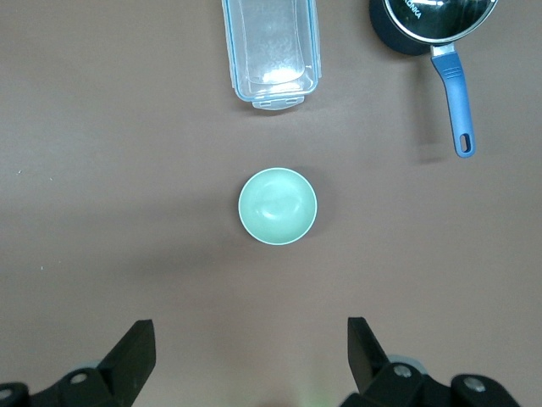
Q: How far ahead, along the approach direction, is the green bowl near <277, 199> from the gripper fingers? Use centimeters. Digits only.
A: 44.0
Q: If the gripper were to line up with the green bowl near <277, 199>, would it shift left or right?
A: right
